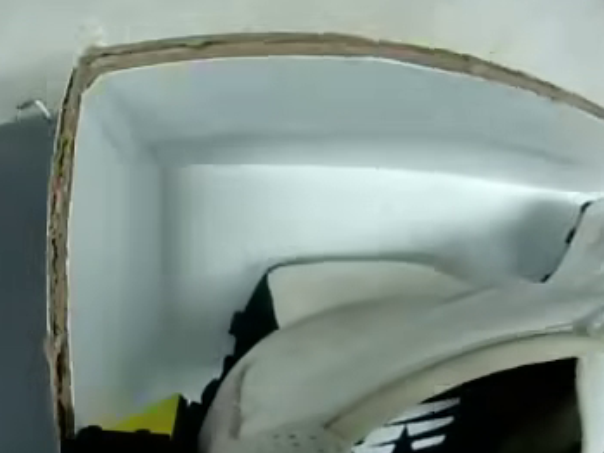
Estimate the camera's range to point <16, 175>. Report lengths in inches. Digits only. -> 5.9
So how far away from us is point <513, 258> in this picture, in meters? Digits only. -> 0.200
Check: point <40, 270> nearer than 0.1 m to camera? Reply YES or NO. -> NO
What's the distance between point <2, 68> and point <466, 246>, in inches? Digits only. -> 25.7
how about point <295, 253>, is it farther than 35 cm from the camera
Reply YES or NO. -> NO
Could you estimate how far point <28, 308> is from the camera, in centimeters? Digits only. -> 14.4
